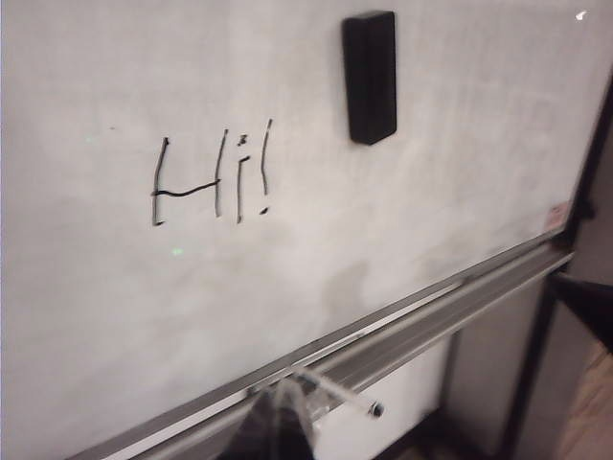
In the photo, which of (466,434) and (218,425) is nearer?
(218,425)

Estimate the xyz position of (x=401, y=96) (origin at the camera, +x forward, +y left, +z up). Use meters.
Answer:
(0.508, -0.102, 0.157)

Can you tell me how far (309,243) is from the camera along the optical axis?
497 millimetres

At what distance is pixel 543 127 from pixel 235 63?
67.8 cm

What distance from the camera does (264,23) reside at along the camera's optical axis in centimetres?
35.9

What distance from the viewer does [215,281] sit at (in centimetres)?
42.3

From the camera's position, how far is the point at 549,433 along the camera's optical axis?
130.1 cm

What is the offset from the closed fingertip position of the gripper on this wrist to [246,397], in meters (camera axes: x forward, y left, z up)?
(0.420, 0.071, -0.158)

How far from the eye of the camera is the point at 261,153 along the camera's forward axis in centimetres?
40.5

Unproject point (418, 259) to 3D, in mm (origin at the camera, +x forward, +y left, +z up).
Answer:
(680, -162, -44)

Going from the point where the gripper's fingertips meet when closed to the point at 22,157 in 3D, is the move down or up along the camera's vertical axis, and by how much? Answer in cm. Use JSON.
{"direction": "up", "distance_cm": 8.5}

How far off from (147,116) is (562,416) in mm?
1391

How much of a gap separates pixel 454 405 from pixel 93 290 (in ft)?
5.138

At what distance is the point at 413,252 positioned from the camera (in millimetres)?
663

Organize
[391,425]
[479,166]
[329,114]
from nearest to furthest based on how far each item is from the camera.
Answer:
[329,114], [479,166], [391,425]

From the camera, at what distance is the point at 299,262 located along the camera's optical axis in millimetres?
497

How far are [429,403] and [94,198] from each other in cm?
158.8

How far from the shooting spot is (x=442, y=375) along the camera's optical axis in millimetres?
1610

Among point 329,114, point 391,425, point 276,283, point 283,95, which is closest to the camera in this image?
point 283,95

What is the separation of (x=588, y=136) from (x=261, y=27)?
933 millimetres

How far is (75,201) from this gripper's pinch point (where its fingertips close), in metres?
0.276

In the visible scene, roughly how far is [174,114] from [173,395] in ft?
0.924

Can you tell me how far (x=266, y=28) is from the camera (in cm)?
36.2

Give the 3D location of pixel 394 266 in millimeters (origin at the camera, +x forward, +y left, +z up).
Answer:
(642, -117, -53)

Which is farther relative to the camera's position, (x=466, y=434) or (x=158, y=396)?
(x=466, y=434)

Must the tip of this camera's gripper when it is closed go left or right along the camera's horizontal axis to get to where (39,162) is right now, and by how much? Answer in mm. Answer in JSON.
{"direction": "left", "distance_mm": 171}

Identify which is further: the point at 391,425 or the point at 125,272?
the point at 391,425
